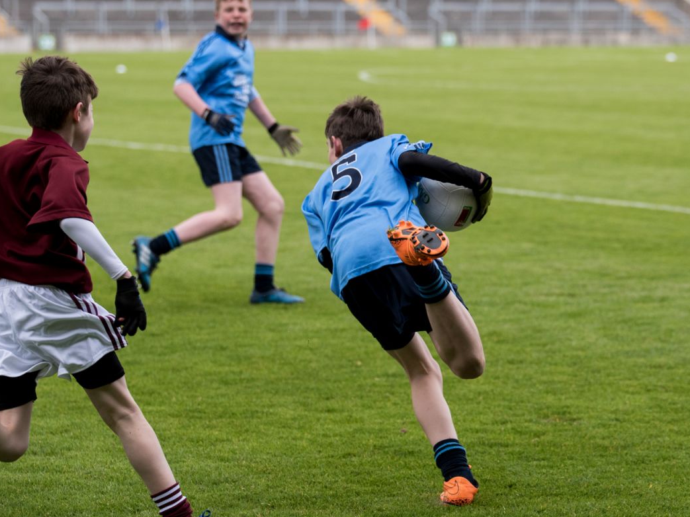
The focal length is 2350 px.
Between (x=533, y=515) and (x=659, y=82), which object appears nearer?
(x=533, y=515)

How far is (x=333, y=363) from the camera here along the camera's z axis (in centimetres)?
1293

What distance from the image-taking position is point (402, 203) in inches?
354

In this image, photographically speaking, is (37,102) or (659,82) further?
(659,82)

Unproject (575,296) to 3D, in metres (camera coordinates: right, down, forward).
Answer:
(1.57, 0.26, 15.92)

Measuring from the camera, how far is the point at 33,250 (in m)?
7.79

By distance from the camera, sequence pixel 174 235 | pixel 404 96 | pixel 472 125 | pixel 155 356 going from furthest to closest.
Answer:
pixel 404 96 → pixel 472 125 → pixel 174 235 → pixel 155 356

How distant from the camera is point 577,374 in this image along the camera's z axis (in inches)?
486

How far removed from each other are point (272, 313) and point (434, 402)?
6.40 metres

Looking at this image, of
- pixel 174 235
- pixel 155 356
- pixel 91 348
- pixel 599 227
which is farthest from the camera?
pixel 599 227

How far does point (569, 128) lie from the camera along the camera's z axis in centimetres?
3462

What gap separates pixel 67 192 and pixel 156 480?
1145 mm

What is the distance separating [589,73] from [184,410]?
4657 cm

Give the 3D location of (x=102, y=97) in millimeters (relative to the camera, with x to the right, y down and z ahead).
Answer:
(-4501, -2986, 43521)

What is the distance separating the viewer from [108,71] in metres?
58.1

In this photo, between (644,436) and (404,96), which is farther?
(404,96)

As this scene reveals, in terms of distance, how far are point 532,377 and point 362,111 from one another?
10.8 feet

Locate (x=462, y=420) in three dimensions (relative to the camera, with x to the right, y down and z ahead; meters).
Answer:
(0.55, 0.76, 10.95)

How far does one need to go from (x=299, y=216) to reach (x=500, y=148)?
860 cm

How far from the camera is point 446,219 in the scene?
372 inches

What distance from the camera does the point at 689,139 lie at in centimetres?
3196

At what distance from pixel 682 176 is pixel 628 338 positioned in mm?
12598

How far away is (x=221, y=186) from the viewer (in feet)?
51.7
